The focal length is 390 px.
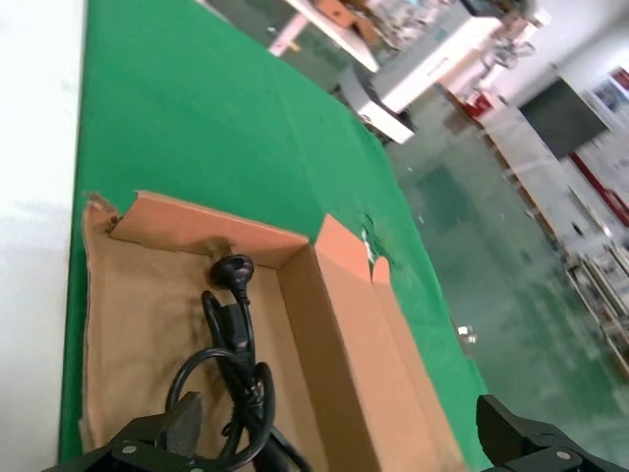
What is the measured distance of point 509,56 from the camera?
263.9cm

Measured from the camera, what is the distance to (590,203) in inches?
215.04

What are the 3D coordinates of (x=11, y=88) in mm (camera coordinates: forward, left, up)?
(299, 240, 118)

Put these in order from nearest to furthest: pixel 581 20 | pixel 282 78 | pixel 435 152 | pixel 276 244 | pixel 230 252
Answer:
pixel 230 252 → pixel 276 244 → pixel 282 78 → pixel 435 152 → pixel 581 20

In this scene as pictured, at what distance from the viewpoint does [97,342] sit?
8.63 inches

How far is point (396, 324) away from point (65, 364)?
388 millimetres

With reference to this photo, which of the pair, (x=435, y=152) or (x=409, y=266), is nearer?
(x=409, y=266)

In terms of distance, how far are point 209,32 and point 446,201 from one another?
142.80 inches

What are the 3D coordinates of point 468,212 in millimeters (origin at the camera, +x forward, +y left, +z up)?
(4245, -1676, 284)

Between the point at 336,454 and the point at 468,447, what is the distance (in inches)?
10.12

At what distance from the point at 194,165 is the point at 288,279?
15.3 cm

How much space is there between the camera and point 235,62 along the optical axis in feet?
1.96

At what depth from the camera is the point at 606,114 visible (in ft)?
17.87

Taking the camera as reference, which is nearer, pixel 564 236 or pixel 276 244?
pixel 276 244

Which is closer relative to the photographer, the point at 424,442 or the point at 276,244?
the point at 276,244

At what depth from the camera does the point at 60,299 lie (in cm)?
24.3

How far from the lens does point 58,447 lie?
0.667 ft

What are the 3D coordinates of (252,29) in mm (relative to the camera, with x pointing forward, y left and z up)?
(2437, 411, 1336)

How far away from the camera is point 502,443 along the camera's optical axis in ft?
0.39

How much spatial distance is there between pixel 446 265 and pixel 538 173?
394.6 cm

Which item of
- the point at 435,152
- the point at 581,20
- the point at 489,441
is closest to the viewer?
the point at 489,441

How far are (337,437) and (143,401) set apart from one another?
0.525 ft

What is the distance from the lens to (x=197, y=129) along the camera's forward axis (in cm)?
43.5
